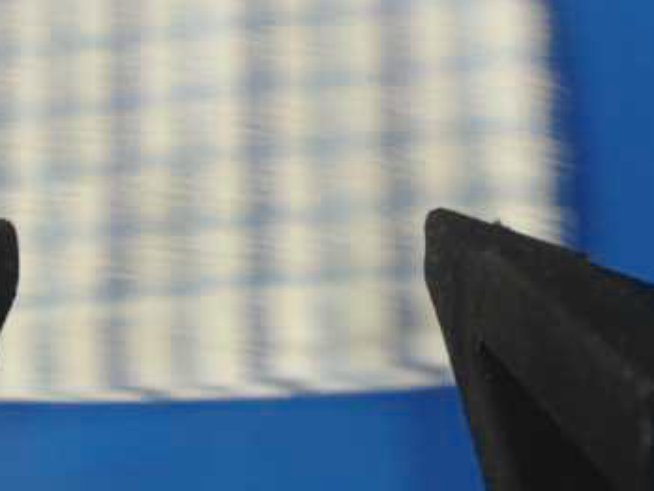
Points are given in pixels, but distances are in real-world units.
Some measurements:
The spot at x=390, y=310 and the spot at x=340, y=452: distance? About 2.8 centimeters.
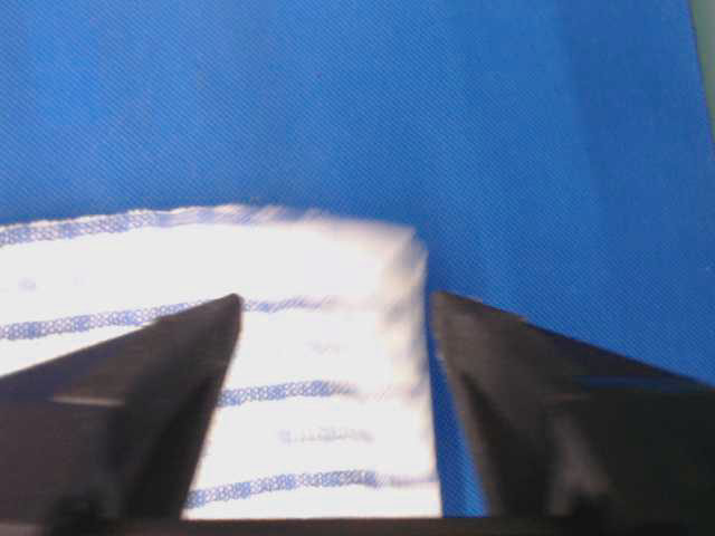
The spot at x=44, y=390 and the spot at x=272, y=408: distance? About 13.7 centimeters.
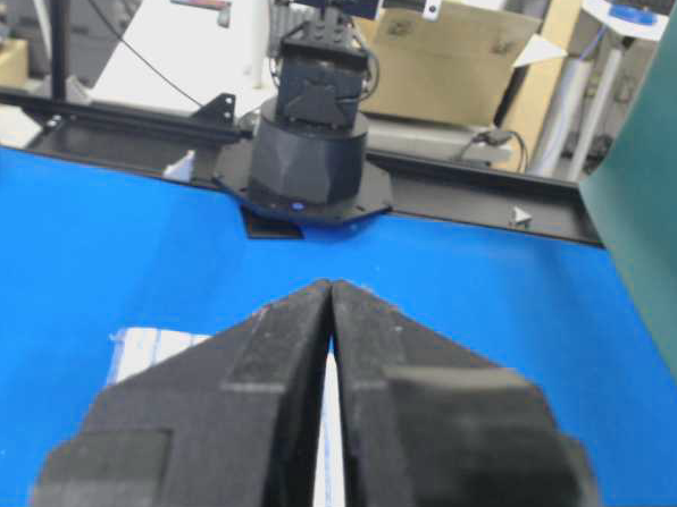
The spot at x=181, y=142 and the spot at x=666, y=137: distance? About 56.7 centimeters.
